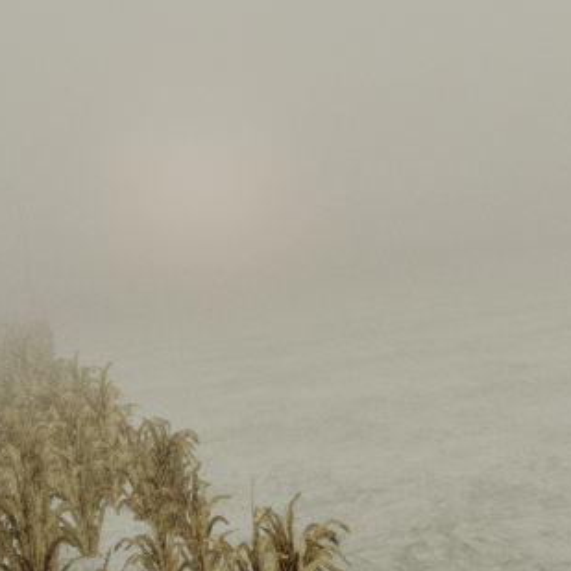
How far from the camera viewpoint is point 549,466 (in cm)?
784

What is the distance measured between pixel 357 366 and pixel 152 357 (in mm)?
10909

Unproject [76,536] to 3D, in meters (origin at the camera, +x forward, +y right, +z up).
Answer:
(6.38, -2.42, -2.93)

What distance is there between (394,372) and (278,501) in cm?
790

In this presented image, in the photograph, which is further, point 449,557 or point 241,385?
point 241,385

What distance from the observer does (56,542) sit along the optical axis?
4919 mm

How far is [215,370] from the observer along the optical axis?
745 inches

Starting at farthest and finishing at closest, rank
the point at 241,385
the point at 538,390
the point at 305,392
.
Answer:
the point at 241,385 → the point at 305,392 → the point at 538,390

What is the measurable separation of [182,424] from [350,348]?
8.29 m

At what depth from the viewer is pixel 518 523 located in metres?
6.34

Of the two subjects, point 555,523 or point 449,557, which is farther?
point 555,523

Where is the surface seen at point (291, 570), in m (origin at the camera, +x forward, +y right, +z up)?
(4.03, 0.04, -2.07)

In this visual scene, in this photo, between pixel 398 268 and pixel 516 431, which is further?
pixel 398 268

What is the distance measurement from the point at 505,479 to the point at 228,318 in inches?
1292

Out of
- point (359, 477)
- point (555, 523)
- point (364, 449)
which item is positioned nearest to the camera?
point (555, 523)

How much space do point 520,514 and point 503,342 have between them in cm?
1111

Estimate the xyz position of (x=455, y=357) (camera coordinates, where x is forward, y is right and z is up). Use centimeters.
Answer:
(1587, 450, -205)

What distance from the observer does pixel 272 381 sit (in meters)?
15.9

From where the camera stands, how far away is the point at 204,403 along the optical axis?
46.9 feet

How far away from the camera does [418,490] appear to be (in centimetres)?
754

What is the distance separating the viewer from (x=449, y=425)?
10.1 meters
